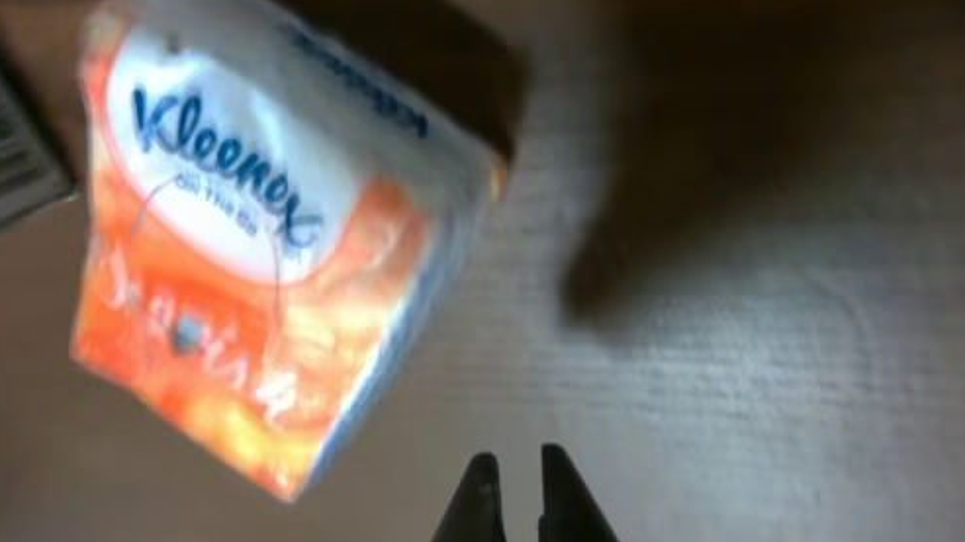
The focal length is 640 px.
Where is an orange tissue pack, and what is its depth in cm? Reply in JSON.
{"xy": [292, 186], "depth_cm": 8.0}
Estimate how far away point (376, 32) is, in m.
0.095
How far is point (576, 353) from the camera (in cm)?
11.2
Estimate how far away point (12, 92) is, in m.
0.123
